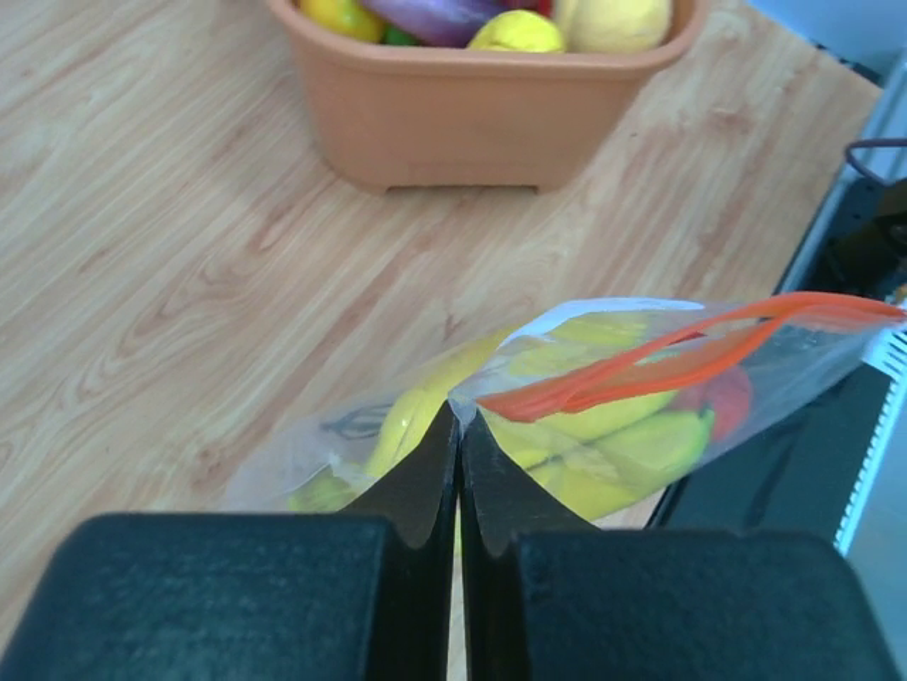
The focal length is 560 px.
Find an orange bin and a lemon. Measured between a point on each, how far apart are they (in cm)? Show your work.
Orange bin: pixel (404, 117), depth ≈ 34.7 cm
Lemon: pixel (517, 29), depth ≈ 32.5 cm
Gap in the image plane ≈ 8.2 cm
Depth gap = 34.7 − 32.5 = 2.2 cm
Distance = √(gap in the image plane² + depth gap²) = √(8.2² + 2.2²) = 8.5 cm
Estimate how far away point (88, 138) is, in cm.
43.5
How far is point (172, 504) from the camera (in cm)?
36.0
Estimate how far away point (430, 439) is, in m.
0.115
